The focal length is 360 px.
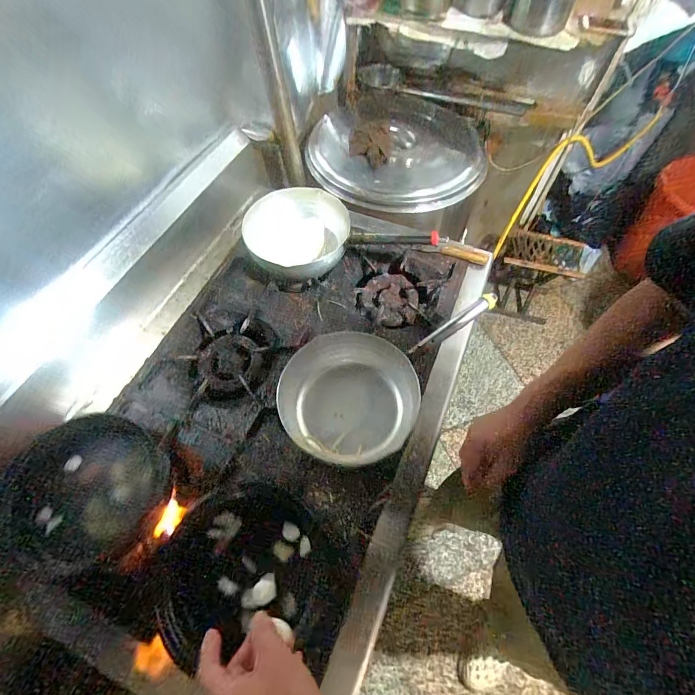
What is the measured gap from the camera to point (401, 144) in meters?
1.090

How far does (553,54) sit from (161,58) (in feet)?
3.720

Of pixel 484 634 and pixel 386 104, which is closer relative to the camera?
pixel 484 634

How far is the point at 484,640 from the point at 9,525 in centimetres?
128.3

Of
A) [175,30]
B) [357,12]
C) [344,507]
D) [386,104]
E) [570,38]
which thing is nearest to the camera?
[344,507]

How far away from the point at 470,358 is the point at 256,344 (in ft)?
3.642

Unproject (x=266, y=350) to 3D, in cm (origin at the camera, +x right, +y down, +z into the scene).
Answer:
(-17.2, 0.6, 76.1)

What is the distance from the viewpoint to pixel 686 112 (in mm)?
1661

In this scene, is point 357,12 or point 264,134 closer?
point 264,134

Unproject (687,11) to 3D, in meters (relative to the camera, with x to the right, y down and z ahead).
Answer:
(0.902, -0.891, 0.949)

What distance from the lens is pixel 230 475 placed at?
2.044 feet

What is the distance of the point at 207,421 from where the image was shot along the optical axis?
682 mm

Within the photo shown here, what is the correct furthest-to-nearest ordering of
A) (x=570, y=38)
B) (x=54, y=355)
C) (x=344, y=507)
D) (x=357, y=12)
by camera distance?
(x=357, y=12) → (x=570, y=38) → (x=54, y=355) → (x=344, y=507)

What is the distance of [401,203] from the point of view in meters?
0.958

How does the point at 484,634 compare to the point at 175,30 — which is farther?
the point at 484,634

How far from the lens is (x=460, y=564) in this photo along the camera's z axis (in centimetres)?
122.2

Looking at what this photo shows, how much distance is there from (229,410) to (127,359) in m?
0.248

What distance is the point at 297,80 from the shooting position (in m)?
1.204

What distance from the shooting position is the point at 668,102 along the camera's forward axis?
160.0cm

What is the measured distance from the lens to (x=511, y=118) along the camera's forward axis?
1224mm

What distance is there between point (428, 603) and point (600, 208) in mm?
1991

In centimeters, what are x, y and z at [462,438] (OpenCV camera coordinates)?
(46.1, 36.5, 143.9)

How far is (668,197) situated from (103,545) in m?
2.383
